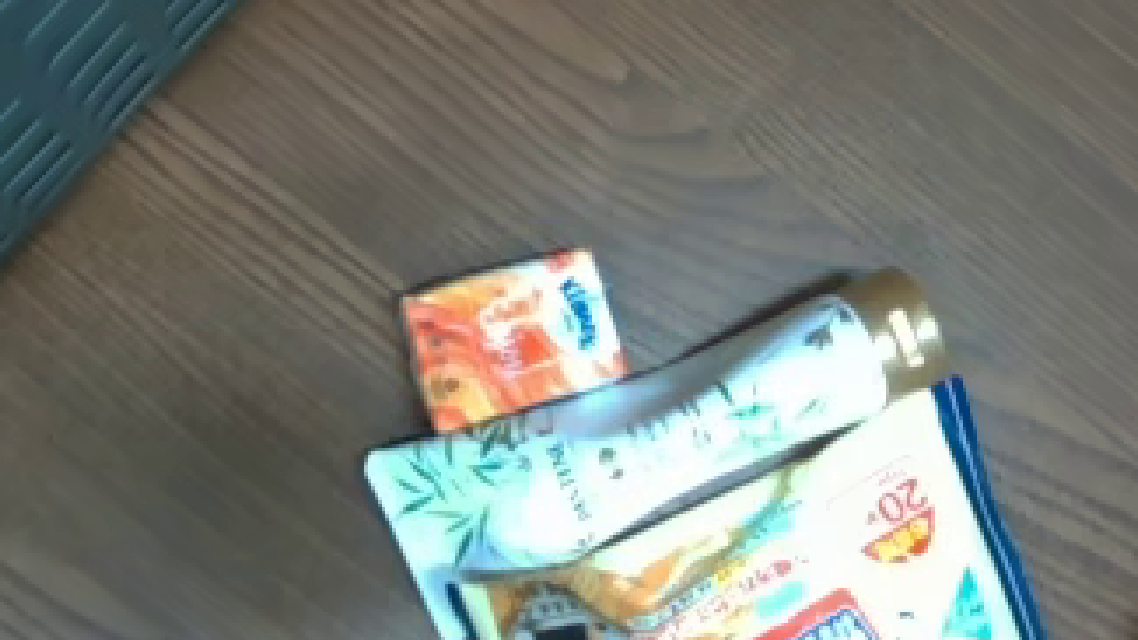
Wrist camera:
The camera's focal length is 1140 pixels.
The estimated width of the orange packet at pixel (512, 330) is 50 mm.
In camera coordinates, the orange packet at pixel (512, 330) has a depth of 416 mm.
At its longest, the orange packet at pixel (512, 330) measures roughly 75 mm.
